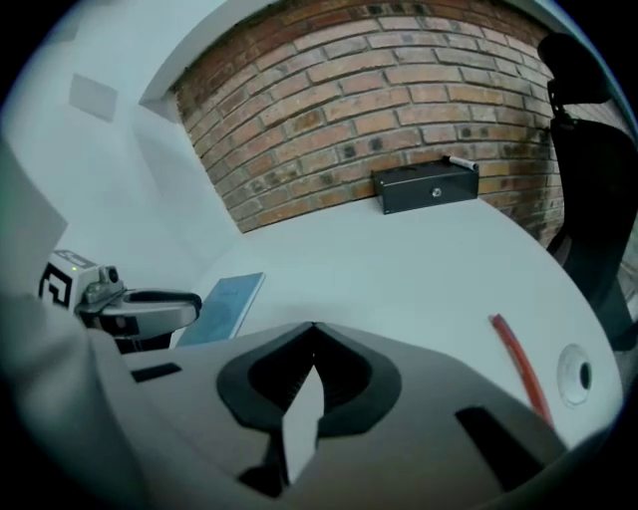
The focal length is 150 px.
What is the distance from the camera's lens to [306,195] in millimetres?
478

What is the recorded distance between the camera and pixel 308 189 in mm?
465

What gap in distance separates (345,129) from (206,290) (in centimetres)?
57.0

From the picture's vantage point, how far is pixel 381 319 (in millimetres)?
154

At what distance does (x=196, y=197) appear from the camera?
445mm

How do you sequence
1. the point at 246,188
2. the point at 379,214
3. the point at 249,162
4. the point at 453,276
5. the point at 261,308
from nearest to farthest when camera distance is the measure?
the point at 453,276 → the point at 261,308 → the point at 379,214 → the point at 249,162 → the point at 246,188

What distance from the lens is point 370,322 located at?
15.7cm

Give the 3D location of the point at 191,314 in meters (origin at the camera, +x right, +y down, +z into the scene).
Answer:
(-0.133, 0.067, 0.125)

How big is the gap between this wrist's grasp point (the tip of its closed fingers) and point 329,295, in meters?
0.105

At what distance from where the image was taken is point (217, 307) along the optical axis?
0.827ft

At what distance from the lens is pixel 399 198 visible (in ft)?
0.979

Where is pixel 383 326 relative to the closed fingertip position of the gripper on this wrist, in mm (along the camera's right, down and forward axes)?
(79, 29, 41)

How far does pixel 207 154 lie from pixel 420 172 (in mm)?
680

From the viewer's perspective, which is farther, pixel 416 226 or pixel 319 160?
pixel 319 160

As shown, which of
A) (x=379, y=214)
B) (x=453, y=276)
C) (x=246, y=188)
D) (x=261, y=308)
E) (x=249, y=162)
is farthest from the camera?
(x=246, y=188)

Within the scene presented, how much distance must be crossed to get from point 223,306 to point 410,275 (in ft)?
1.034

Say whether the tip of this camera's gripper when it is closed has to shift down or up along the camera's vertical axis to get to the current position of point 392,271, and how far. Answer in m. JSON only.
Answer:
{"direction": "up", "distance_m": 0.024}

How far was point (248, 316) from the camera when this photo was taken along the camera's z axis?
226 mm

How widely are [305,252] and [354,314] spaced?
0.178 meters

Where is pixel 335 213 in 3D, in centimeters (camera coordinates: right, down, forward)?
(5.2, -10.9, 42.9)

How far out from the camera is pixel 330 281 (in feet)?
0.750

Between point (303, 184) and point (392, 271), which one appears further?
point (303, 184)

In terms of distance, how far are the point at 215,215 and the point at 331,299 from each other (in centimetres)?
55.9

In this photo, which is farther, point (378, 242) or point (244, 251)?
point (244, 251)

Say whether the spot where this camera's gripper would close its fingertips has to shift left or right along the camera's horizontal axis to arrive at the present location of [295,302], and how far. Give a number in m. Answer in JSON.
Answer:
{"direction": "left", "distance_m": 0.026}

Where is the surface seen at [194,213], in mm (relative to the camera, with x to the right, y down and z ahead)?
(-431, -132, 438)

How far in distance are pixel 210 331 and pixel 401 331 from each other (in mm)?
283
